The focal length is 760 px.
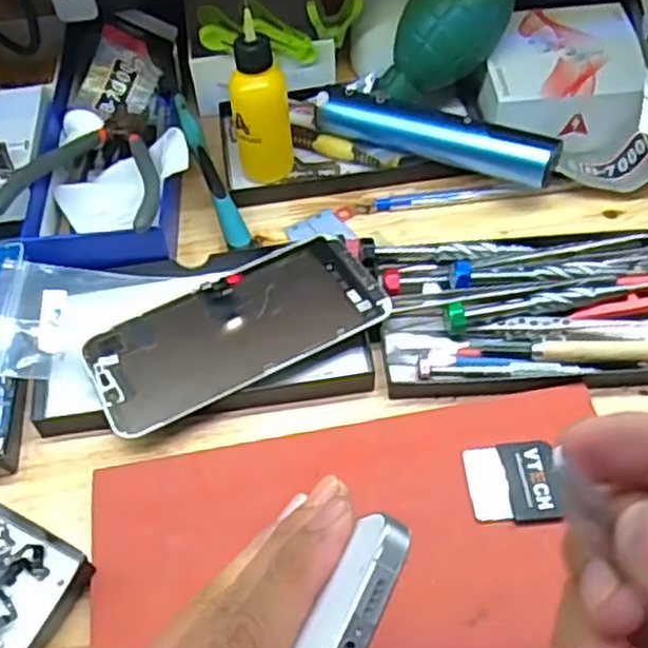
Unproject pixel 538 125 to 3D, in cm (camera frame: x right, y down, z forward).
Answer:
(13.5, -12.4, 49.1)

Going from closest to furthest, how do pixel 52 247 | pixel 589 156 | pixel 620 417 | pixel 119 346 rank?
pixel 620 417, pixel 119 346, pixel 52 247, pixel 589 156

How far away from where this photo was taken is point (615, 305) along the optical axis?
1.355 ft

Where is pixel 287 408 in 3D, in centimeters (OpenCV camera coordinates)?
(-1.9, 4.4, 39.4)

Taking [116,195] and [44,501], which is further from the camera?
[116,195]

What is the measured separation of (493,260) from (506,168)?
62mm

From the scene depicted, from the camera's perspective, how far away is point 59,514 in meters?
0.357

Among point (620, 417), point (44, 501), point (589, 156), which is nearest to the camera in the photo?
point (620, 417)

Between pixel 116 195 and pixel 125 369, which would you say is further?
pixel 116 195

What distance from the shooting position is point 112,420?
0.374 m

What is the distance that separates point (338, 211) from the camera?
0.493 metres

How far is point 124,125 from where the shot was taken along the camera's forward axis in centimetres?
50.7

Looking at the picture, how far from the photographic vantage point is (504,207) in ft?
1.594

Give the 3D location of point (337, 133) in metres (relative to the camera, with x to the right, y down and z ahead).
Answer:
(0.009, -0.125, 0.507)

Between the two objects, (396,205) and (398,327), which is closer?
(398,327)

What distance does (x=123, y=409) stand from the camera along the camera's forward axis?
0.378 metres

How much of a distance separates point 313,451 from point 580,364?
0.142 metres

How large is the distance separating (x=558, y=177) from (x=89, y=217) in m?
0.293

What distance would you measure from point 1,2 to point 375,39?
28.1 centimetres

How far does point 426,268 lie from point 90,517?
226mm

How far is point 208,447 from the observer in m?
0.385

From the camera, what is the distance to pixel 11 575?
332 millimetres

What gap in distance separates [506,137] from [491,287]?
10.0cm
